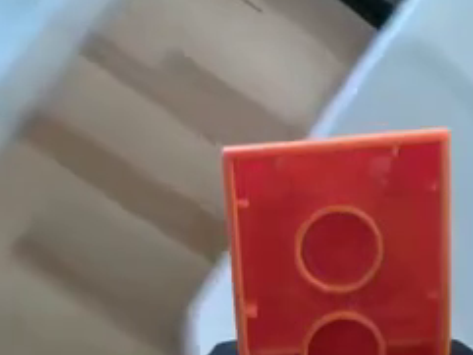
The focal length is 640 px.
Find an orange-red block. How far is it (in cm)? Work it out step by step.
Position in the image: (338, 201)
Endpoints: (240, 350), (448, 335)
Span in the image = √((448 − 240)² + (350 − 335)²) = 209 px
Real span ≈ 3.0 cm
Depth = focal length × real span / span in the image = 640 × 3.0 / 209 = 9.2 cm
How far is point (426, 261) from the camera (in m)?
0.090
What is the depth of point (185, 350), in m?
0.265
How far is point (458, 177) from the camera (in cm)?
30.9
